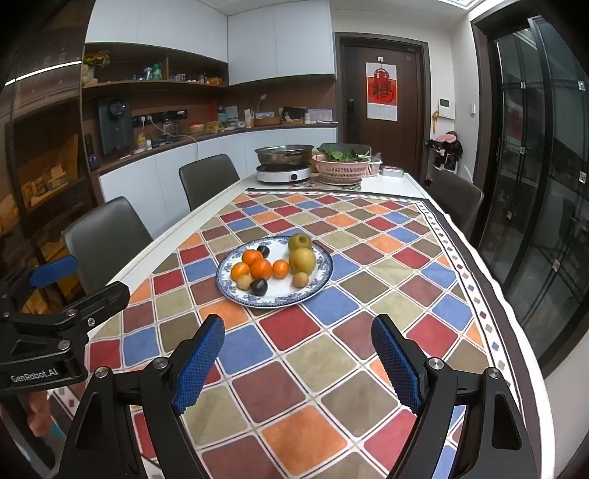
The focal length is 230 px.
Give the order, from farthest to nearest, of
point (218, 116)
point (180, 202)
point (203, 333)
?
point (218, 116), point (180, 202), point (203, 333)

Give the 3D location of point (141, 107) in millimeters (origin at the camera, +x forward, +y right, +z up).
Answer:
(1116, -1158, 1087)

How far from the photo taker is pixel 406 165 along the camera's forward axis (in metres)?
2.183

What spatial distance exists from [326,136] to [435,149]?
106.0 centimetres

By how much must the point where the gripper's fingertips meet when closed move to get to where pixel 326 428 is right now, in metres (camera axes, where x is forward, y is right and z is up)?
(0.058, 0.029, -0.148)

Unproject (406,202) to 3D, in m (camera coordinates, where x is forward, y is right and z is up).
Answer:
(0.732, 0.386, 0.184)

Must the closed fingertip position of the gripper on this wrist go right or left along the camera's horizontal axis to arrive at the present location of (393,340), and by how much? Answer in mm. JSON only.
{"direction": "right", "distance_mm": 41}

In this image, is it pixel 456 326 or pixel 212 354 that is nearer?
pixel 212 354

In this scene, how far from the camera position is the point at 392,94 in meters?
1.800

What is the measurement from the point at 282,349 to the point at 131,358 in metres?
0.238

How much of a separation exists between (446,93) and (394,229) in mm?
2192

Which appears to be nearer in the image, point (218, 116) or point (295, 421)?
point (295, 421)

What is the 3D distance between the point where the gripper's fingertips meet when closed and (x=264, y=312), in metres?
0.223

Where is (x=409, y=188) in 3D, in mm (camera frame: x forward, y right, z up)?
(882, 487, 286)

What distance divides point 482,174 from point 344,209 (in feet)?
5.295

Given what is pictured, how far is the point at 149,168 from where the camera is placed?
974 mm

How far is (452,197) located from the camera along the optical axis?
27.18 inches

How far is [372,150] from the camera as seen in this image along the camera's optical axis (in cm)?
219.9

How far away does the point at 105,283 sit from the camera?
635 mm

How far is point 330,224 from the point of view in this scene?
58.5cm

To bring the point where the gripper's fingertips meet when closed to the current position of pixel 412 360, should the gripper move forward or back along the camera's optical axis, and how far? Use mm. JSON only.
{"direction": "back", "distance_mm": 55}

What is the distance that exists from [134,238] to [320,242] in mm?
788

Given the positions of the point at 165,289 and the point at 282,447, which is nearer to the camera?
the point at 282,447

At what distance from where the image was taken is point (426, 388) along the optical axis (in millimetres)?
61

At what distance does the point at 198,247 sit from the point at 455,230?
70.3 cm

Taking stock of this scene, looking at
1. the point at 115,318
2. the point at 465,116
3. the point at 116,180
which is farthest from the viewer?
the point at 465,116

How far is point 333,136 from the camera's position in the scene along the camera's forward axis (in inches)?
71.82
